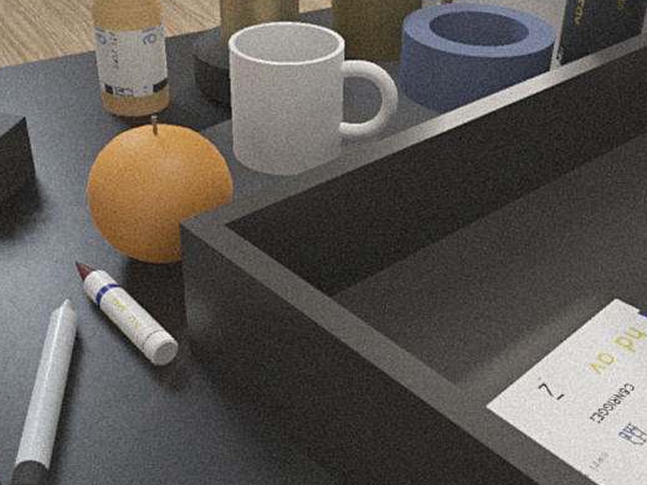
If I'm looking through this camera, how far away is the bottle located at (x=129, y=37)? Tell me briefly. Answer: Somewhere near 62.2 centimetres.
Which sits in front relative to the camera, the mug located at (x=296, y=97) or the point at (x=204, y=206)? Tell me briefly. Answer: It's the point at (x=204, y=206).
What's the depth of the point at (x=314, y=153) in this frame? Tell me briefly. Answer: The depth is 58.1 centimetres.
